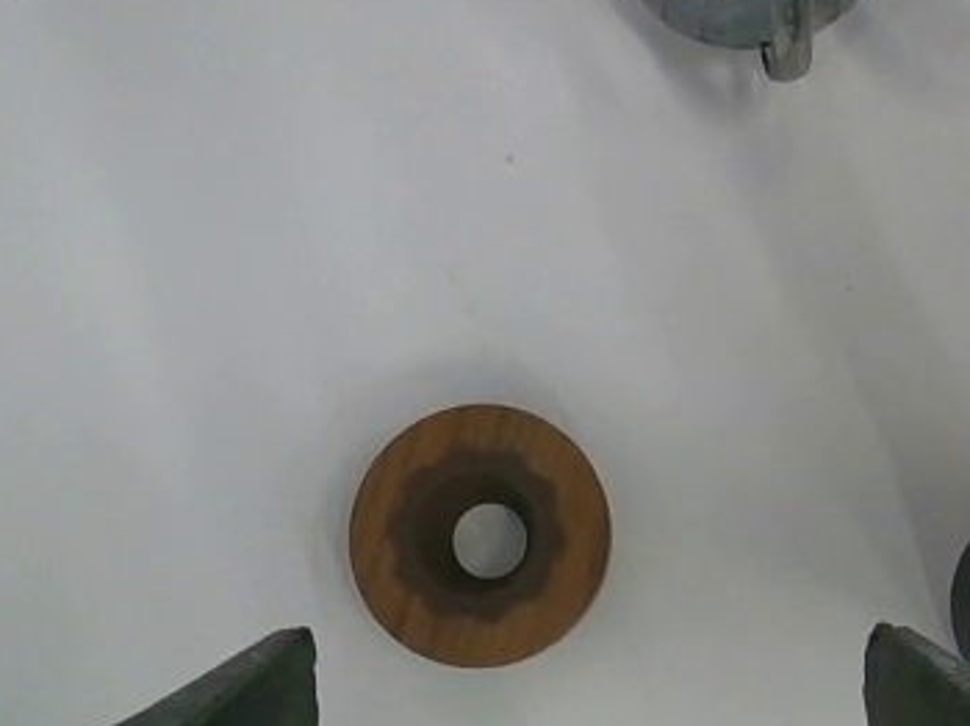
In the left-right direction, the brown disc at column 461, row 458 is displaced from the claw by 5.1 centimetres left.
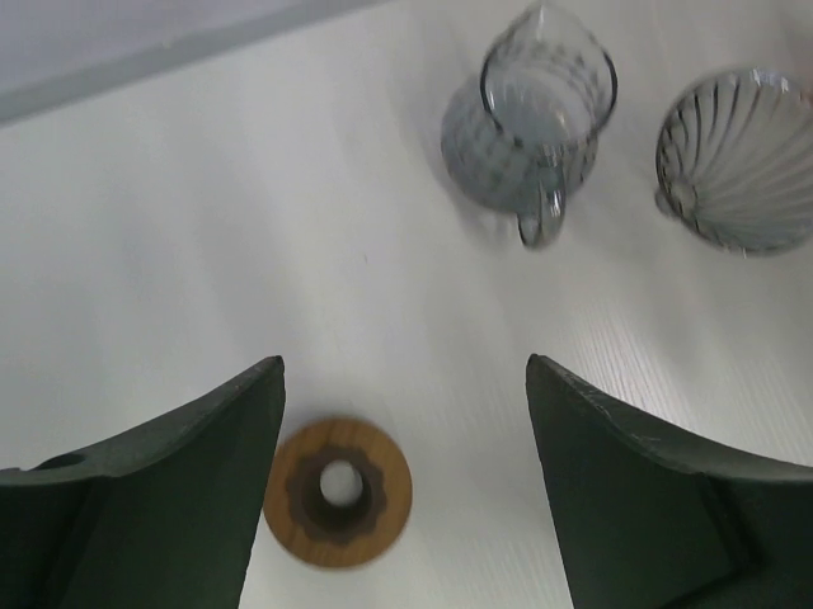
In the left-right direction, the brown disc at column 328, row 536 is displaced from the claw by 5.2 centimetres left.
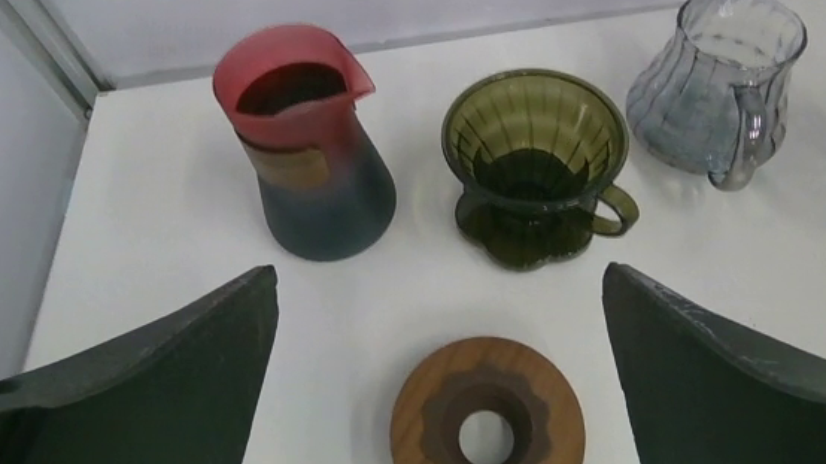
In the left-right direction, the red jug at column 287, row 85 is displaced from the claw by 9.2 centimetres left.
